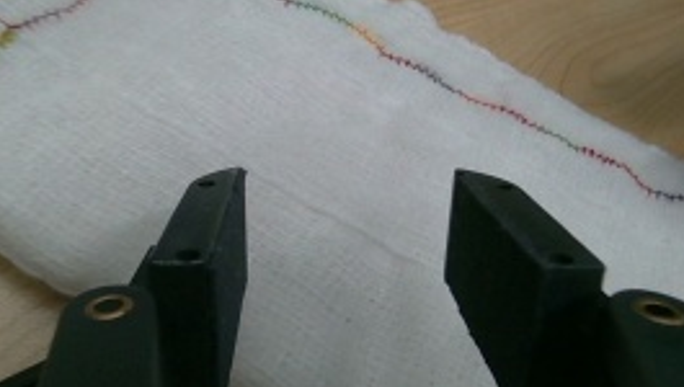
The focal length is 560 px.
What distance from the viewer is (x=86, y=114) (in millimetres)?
132

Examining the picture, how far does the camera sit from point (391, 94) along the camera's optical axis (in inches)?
6.76

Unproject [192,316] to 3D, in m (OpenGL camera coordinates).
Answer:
(-0.019, -0.016, -0.071)

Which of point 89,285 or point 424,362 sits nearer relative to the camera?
point 89,285

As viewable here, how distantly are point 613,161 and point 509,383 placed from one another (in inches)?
5.26

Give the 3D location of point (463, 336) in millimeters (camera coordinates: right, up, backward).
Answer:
(25, -30, -122)

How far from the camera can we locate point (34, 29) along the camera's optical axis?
0.14 meters

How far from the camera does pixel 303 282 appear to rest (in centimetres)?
11.6

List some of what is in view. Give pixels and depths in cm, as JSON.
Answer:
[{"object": "cloth", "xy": [261, 132], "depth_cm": 14.8}]

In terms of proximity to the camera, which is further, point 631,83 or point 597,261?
point 631,83

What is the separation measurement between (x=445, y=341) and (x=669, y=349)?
0.193 feet

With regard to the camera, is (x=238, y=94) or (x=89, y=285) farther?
(x=238, y=94)

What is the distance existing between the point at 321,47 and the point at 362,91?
0.02m

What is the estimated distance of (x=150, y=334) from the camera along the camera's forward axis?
0.06 meters

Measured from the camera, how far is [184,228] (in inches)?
3.10

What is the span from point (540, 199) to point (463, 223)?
0.09m

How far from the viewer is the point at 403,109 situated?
0.558ft

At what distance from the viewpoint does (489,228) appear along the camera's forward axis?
0.288 feet
